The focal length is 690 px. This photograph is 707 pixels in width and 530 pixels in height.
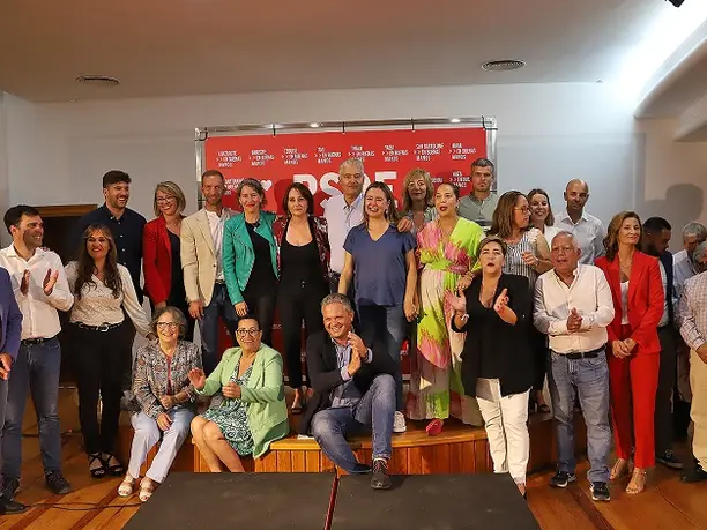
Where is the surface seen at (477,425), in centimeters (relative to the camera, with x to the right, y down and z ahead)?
(74, 96, 411)

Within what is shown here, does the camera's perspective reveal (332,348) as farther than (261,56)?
No

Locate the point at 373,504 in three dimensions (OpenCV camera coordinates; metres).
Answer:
(0.07, 0.86, 2.47)

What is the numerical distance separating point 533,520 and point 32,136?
20.0 feet

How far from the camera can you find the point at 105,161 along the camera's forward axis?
6.70m

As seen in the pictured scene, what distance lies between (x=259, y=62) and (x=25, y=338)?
273 cm

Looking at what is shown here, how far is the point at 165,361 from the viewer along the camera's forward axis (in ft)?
13.1

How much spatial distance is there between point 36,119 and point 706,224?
633 centimetres

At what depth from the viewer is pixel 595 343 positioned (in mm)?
3714

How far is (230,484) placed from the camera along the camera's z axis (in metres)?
2.68

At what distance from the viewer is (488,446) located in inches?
159

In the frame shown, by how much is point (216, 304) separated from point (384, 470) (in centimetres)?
176

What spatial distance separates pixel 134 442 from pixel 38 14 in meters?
2.60

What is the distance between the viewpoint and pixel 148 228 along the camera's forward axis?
4.62 m

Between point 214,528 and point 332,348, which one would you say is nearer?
point 214,528

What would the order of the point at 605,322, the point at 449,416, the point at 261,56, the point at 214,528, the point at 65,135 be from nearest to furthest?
the point at 214,528, the point at 605,322, the point at 449,416, the point at 261,56, the point at 65,135

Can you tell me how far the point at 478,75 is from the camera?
598 centimetres

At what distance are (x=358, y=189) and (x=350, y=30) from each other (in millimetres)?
1132

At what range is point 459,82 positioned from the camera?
20.4 feet

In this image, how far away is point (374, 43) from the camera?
4933 millimetres

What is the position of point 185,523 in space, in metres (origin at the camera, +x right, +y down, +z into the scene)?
(-0.57, 0.88, 2.32)

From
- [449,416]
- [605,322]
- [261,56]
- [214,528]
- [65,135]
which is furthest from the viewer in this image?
[65,135]

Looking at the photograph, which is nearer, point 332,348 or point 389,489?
point 389,489
